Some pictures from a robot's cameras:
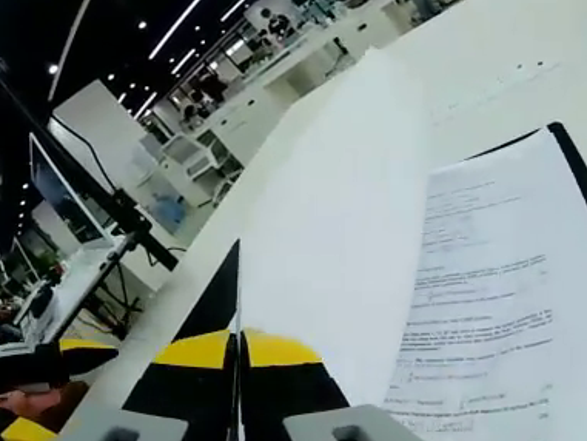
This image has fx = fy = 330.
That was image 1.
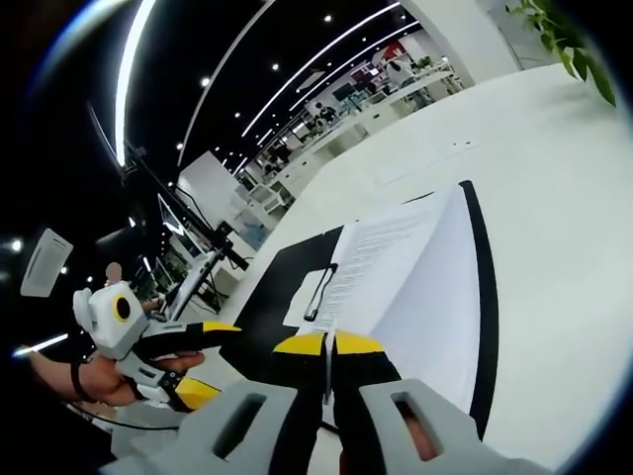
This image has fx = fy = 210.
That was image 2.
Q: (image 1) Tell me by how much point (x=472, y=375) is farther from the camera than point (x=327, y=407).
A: 8.1 cm
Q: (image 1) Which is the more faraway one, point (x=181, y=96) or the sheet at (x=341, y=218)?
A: point (x=181, y=96)
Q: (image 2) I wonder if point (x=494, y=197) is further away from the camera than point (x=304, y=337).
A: yes
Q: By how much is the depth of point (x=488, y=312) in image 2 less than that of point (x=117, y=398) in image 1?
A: 24.8 cm
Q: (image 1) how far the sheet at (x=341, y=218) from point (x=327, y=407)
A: 31.5 cm
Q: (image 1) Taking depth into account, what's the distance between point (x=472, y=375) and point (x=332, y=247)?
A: 21.6 cm
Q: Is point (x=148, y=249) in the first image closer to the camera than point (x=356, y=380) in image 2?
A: no
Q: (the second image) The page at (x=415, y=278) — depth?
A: 19.3 cm
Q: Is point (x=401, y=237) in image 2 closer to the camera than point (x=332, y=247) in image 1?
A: yes
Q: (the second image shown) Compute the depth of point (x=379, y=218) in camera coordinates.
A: 31.9 cm
